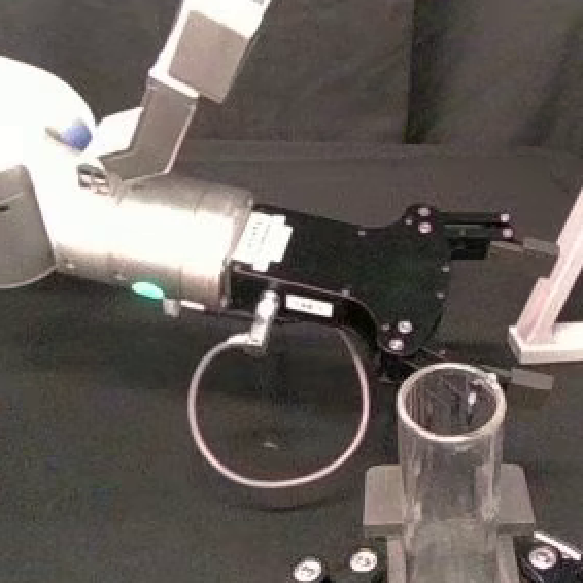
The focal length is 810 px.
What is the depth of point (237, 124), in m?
0.815
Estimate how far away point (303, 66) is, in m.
0.790
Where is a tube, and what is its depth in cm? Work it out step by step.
Location: (452, 404)
Edges: (404, 508), (497, 508)
Span in pixels = 497 − 404 = 93 px
Physical span ≈ 1.5 cm
Distance from the camera = focal length × physical span / span in pixels = 810 × 1.5 / 93 = 13.1 cm
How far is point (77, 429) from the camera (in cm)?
42.6
